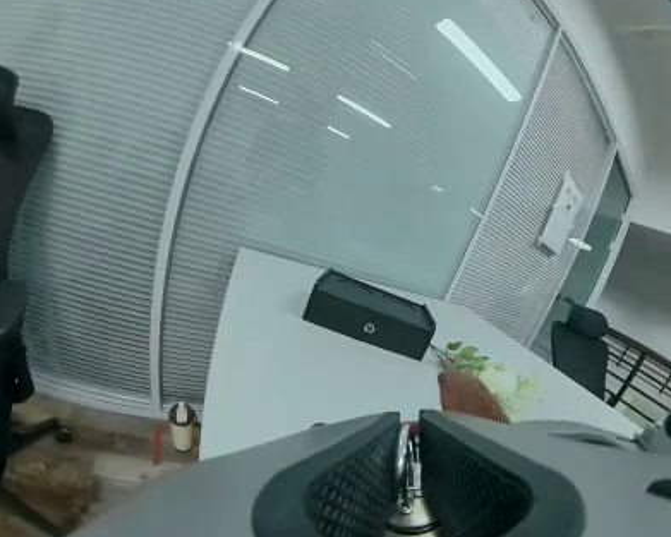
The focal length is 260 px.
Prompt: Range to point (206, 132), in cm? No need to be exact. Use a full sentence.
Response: The distance from the camera to point (206, 132) is 69 centimeters.

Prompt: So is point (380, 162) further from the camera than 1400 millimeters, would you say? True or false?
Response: false

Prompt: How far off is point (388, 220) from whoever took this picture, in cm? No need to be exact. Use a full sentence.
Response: The depth of point (388, 220) is 91 centimeters.

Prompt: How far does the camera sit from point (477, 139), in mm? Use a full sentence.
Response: The camera is separated from point (477, 139) by 889 millimeters.

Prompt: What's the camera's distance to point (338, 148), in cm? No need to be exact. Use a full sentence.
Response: The camera sees point (338, 148) at a depth of 79 centimeters.

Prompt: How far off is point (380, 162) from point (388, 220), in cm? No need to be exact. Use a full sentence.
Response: Between point (388, 220) and point (380, 162), the distance is 21 centimeters.

